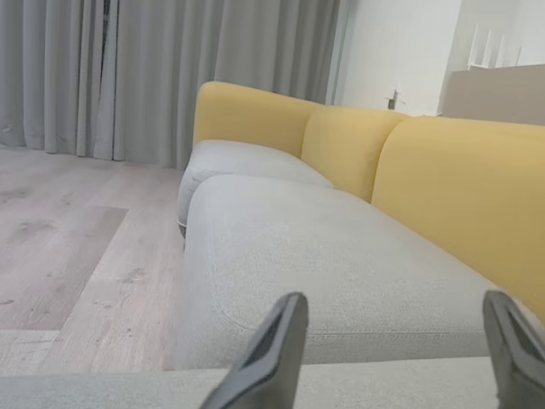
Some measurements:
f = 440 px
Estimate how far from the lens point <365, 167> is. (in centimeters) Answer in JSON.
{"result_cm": 169.6}

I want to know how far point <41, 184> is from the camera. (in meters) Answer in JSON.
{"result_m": 2.508}

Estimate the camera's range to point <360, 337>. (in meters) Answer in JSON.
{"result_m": 0.541}

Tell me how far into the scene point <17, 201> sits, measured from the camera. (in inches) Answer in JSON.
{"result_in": 83.8}

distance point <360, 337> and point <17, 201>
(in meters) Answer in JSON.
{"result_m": 1.955}

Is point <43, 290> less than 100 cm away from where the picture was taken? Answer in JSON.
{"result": false}

